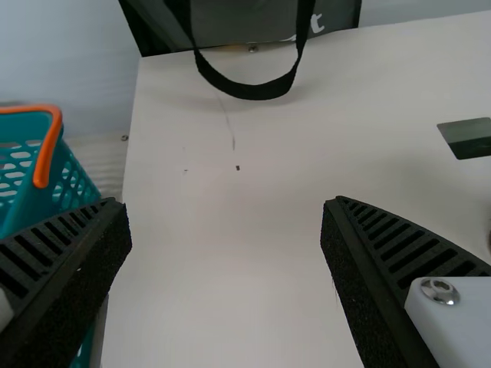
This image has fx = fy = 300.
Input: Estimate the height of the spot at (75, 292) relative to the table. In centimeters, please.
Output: 19.3 centimetres.
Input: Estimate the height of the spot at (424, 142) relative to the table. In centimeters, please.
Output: 0.0 centimetres.
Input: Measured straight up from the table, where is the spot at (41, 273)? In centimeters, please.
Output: 20.0 centimetres.
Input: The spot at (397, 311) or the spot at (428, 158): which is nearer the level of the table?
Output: The spot at (428, 158).
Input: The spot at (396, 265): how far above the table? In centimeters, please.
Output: 18.9 centimetres.
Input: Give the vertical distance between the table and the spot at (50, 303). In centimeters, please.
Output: 20.4 centimetres.
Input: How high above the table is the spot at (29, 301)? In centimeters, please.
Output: 20.5 centimetres.
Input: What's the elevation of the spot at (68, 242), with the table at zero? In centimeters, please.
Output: 19.0 centimetres.
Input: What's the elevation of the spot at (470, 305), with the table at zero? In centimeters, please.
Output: 20.5 centimetres.
